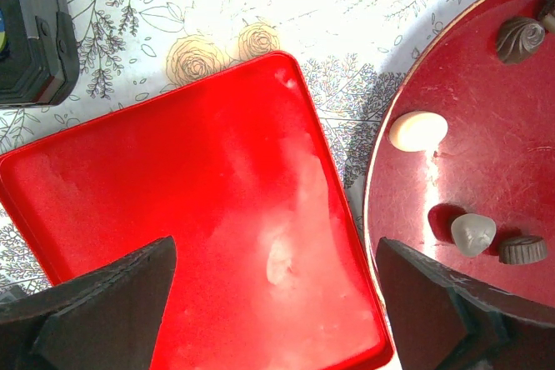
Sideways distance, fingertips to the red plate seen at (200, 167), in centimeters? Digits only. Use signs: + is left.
+5.2
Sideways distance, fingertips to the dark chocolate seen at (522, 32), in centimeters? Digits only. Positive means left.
-15.8
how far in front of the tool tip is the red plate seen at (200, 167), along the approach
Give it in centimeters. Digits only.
8.9
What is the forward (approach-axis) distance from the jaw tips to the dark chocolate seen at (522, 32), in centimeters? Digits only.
15.1
